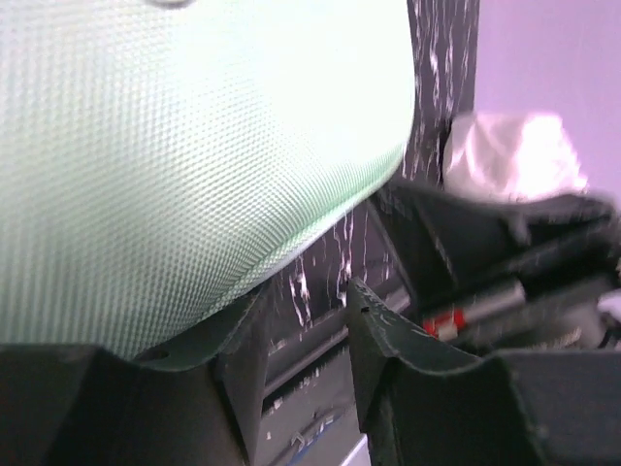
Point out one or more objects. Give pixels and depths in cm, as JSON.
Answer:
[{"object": "mint shell", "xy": [176, 146], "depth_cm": 9.1}]

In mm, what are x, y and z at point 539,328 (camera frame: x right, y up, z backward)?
(107, -43, -176)

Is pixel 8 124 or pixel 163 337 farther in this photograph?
pixel 163 337

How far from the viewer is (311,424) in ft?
1.060

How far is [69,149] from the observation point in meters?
0.076

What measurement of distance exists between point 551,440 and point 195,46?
10.1 cm

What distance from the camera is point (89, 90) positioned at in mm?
77

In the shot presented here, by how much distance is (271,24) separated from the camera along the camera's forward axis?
0.110 meters

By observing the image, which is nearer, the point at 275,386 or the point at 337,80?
the point at 337,80

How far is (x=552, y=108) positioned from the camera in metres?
0.573

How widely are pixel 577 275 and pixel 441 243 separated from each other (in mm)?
60

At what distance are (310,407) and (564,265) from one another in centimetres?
22.9

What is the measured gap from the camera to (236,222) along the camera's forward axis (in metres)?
0.107

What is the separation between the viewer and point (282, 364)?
0.935ft

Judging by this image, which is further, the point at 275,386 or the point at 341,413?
the point at 341,413

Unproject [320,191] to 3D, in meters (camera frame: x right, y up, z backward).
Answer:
(0.003, 0.016, -0.133)

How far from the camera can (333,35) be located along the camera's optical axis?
0.130 meters

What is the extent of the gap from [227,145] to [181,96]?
17mm
